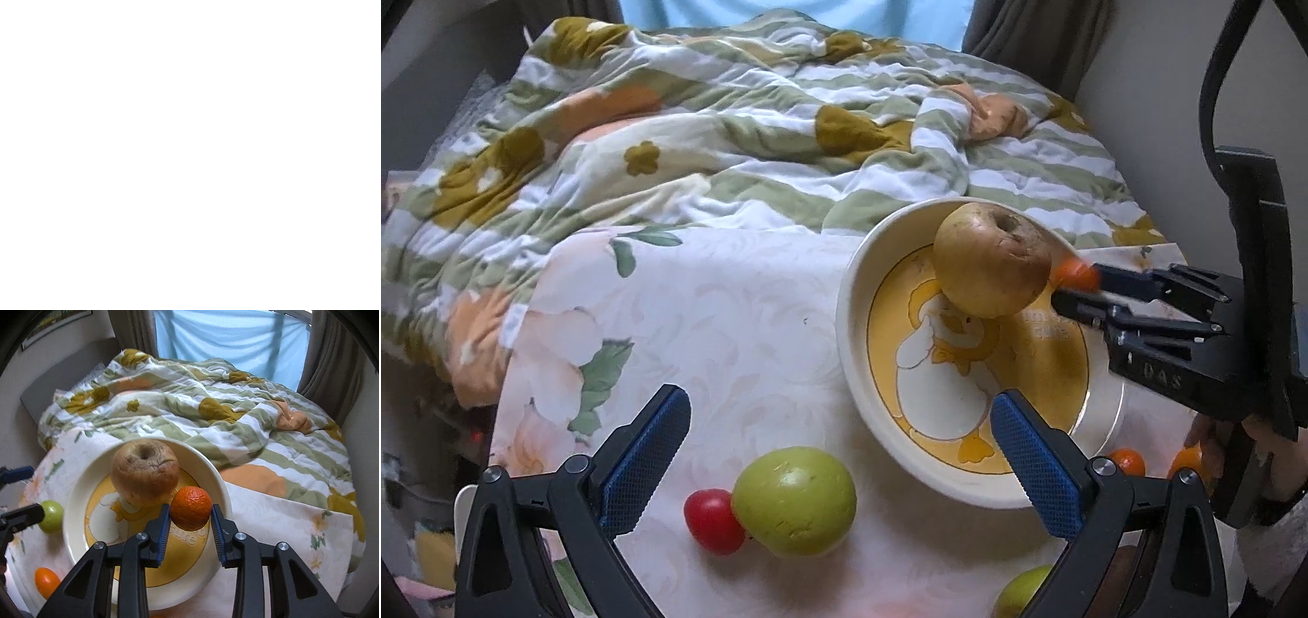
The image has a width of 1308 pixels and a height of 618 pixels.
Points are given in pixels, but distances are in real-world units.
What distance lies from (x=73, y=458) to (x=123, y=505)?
0.175 meters

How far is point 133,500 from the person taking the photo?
12.7 centimetres

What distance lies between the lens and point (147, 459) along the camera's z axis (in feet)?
0.418

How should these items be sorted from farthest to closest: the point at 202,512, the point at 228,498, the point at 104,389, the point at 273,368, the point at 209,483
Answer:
1. the point at 273,368
2. the point at 104,389
3. the point at 209,483
4. the point at 228,498
5. the point at 202,512

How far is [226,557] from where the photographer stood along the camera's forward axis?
2.62 inches

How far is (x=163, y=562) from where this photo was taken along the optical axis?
12.9cm

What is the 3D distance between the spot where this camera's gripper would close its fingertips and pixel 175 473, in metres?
0.038

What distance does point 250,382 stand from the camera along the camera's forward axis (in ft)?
2.232

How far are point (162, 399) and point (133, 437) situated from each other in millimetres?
211

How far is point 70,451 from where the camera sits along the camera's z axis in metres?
0.235

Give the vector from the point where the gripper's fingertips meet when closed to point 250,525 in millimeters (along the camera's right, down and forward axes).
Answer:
(70, 27, 22)

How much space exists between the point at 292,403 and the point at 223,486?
82.3 centimetres

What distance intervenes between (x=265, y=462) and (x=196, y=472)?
1.065ft

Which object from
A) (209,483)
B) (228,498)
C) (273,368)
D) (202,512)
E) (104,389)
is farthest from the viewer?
(273,368)

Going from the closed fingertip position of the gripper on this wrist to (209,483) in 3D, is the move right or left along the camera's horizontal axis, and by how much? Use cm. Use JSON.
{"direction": "right", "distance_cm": 2.0}

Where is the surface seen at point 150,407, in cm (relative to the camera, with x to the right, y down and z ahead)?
(-16.3, -27.2, 55.5)

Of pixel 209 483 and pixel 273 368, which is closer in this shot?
pixel 209 483

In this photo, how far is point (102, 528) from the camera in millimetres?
149

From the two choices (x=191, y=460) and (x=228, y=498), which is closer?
(x=228, y=498)

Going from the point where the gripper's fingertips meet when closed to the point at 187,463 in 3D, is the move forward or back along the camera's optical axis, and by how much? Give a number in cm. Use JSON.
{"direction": "forward", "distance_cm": 4.6}

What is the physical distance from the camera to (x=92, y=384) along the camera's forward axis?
0.706 metres

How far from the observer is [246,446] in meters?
0.389

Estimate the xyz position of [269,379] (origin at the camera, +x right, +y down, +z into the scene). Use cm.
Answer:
(66.9, -77.7, 90.5)

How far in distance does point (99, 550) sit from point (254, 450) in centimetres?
44.3

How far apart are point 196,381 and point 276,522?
70.9 cm

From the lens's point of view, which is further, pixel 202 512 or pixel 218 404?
pixel 218 404

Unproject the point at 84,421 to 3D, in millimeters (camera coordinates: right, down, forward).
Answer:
(-578, -275, 612)
